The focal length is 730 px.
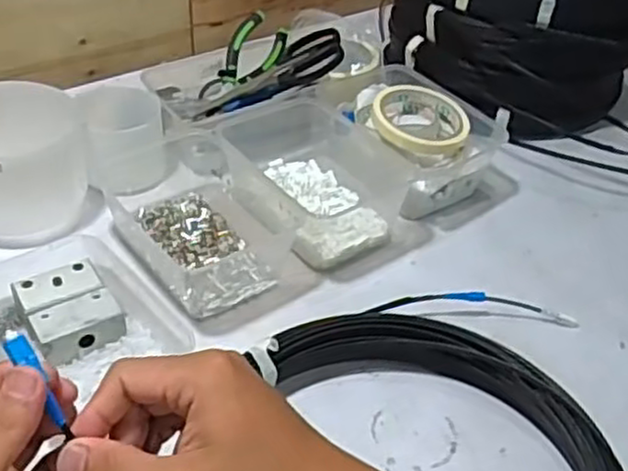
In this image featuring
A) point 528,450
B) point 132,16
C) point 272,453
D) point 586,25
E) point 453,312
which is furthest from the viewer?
point 132,16

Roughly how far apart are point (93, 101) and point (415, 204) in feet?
1.089

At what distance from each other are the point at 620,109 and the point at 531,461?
54.3 centimetres

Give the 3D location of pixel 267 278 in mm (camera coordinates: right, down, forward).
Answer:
(-40, 36, 617)

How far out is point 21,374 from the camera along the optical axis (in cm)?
31.7

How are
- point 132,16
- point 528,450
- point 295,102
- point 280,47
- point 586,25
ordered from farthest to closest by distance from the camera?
point 132,16 > point 586,25 > point 280,47 > point 295,102 > point 528,450

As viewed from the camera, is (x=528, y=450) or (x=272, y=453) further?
(x=528, y=450)

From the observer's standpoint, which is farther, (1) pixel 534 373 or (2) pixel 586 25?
(2) pixel 586 25

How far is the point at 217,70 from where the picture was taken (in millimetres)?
783

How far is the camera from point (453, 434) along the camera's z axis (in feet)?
1.665

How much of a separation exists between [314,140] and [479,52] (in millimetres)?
192

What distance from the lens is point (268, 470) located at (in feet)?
1.055

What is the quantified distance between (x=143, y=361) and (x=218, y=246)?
0.301 m

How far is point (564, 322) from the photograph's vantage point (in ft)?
1.928

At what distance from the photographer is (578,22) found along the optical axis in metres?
0.900

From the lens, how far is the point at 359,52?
83.6 centimetres

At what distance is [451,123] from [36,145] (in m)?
0.387

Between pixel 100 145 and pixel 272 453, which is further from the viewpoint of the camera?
pixel 100 145

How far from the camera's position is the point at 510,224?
69.6 cm

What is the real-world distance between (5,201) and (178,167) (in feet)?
0.569

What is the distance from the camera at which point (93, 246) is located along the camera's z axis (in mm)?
597

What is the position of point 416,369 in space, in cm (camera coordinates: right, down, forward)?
(7.7, 10.0, 54.8)

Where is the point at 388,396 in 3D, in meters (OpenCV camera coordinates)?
(0.054, 0.118, 0.534)
